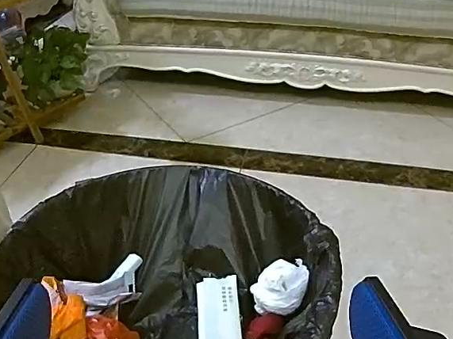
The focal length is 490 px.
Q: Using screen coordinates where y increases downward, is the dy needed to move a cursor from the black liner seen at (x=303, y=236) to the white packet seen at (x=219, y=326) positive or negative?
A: positive
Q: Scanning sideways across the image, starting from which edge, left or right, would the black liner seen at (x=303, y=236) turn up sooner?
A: right
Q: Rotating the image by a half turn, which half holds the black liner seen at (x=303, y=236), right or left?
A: left
